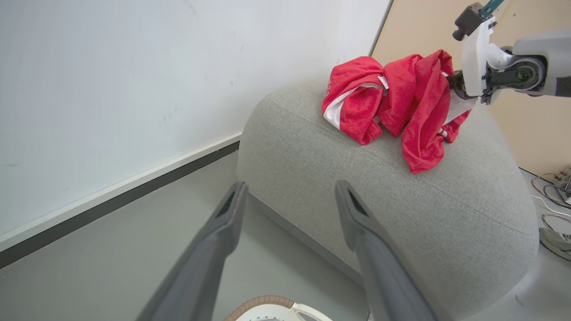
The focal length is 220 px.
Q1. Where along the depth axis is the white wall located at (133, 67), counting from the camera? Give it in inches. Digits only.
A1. 15.7

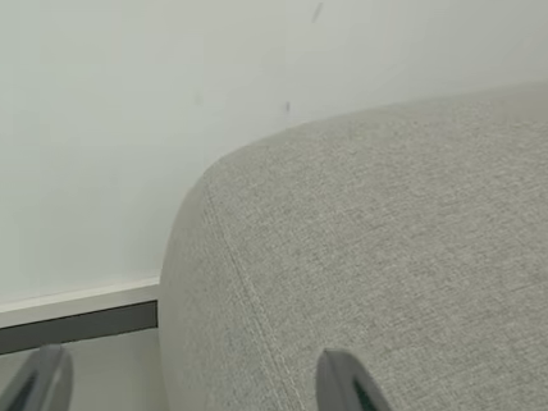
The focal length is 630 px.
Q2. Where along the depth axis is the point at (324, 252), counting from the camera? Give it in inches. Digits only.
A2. 11.5

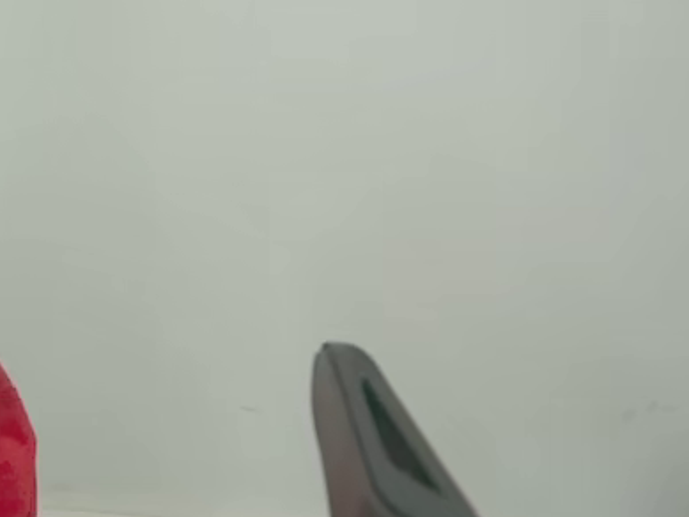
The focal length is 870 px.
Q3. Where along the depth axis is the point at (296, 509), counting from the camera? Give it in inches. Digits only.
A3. 29.9

